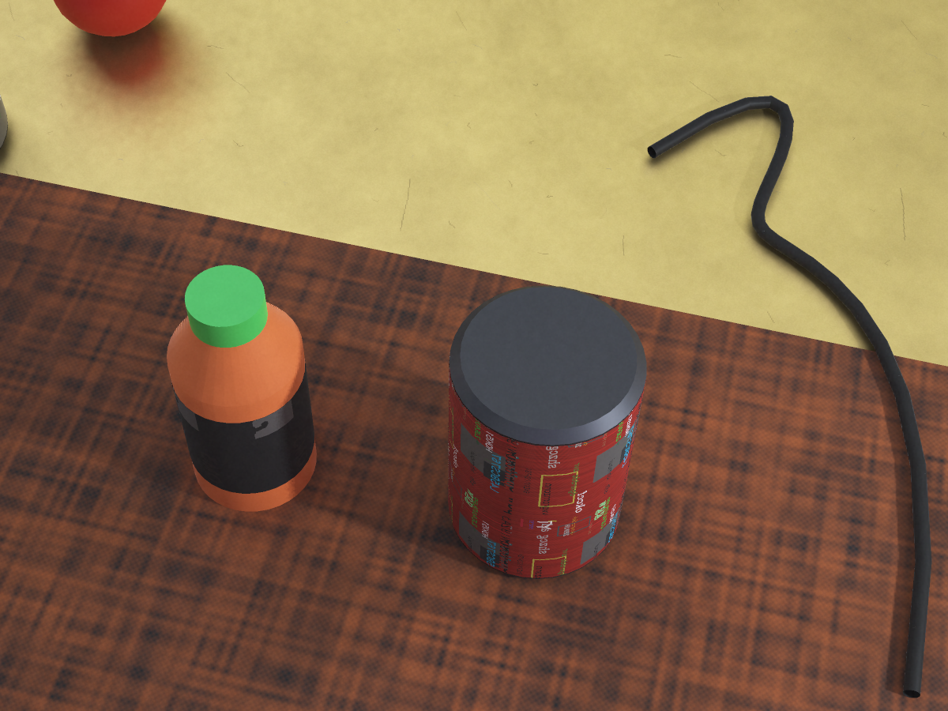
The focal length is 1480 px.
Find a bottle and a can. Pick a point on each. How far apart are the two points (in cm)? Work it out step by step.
Bottle: pixel (242, 392), depth ≈ 57.0 cm
Can: pixel (541, 428), depth ≈ 53.2 cm
Difference in the image plane ≈ 11.4 cm
Depth difference = 57.0 - 53.2 = 3.8 cm
Distance = √(difference in the image plane² + depth difference²) = √(11.4² + 3.8²) = 12.0 cm
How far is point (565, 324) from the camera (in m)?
0.56
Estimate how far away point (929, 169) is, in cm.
76.5
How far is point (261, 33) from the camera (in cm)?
81.7
